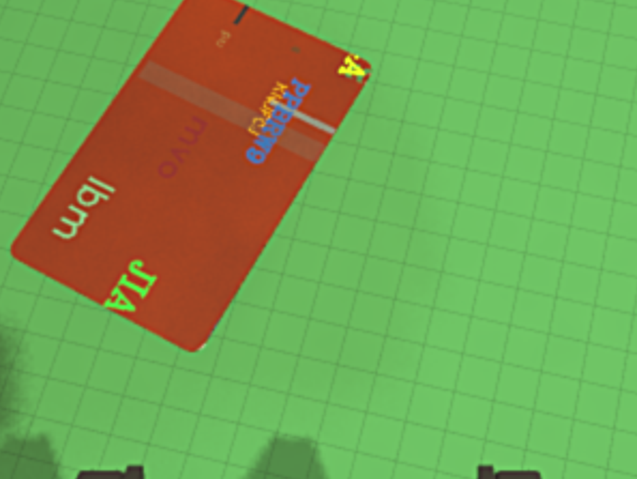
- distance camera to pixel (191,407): 0.215 m.
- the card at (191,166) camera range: 0.236 m.
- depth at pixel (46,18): 0.257 m.
